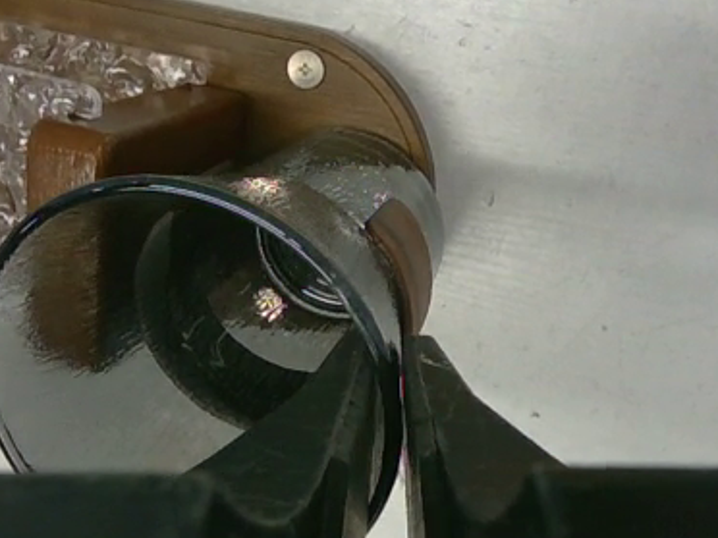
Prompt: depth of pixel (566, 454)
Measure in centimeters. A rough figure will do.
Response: 27 centimeters.

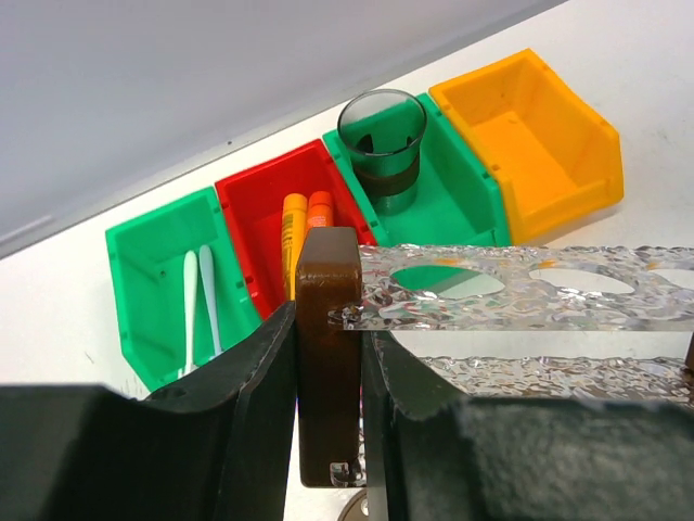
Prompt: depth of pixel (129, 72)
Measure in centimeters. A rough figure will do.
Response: 46 centimeters.

